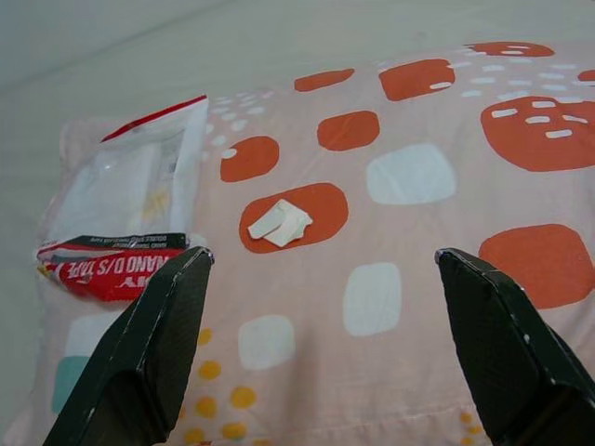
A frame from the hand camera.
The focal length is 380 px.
Q: What distance separates the red-trimmed plastic packet at pixel (125, 217) from the camera?
A: About 27.9 centimeters.
Q: Checking: how far is pixel (121, 210) from my camera right now?
A: About 28.4 centimeters.
Q: what is distance between the red-trimmed plastic packet at pixel (125, 217) and pixel (113, 204)
A: About 2.0 centimeters.
Q: Pixel (113, 204) or pixel (311, 268): which one is nearer the camera?
A: Pixel (311, 268).
Q: From pixel (165, 335), how far is pixel (231, 362)?
A: About 18.4 centimeters.
Q: Measure how far pixel (204, 179) and pixel (451, 314) are from each other.
A: About 23.4 centimeters.
